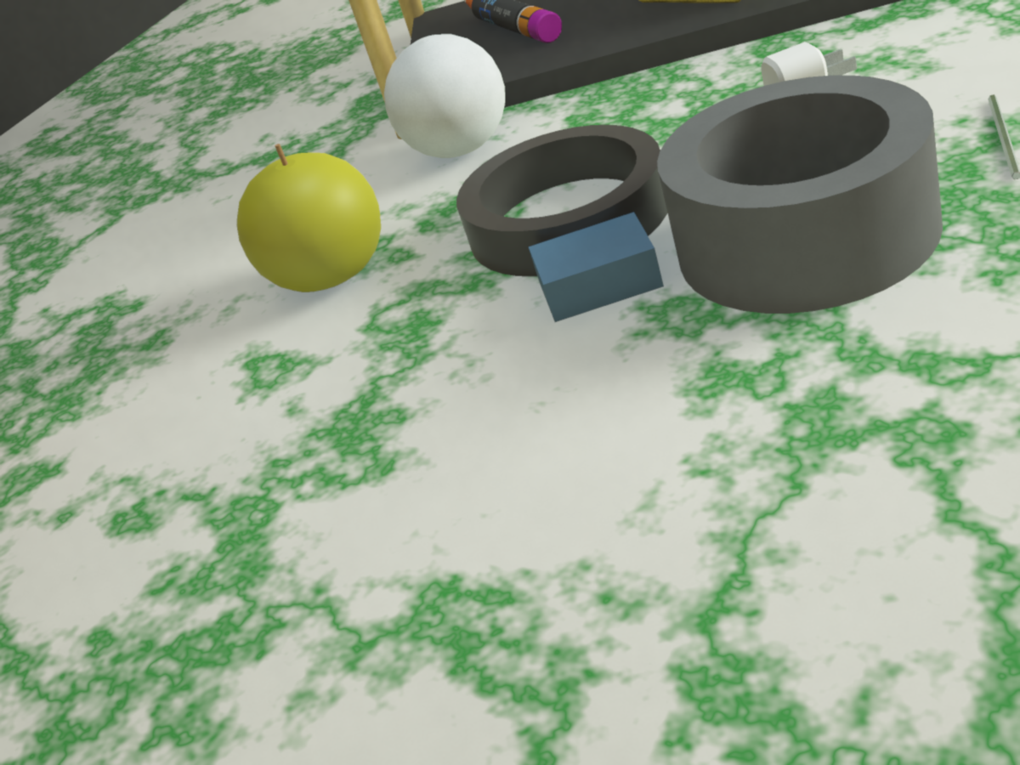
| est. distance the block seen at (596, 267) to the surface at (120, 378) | 24 centimeters |
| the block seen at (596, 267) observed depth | 51 centimeters |
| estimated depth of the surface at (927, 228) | 48 centimeters |
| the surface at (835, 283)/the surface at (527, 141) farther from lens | the surface at (527, 141) |
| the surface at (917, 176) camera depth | 47 centimeters |
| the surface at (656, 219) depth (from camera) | 56 centimeters |
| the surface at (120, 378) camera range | 59 centimeters |
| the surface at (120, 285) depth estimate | 67 centimeters |
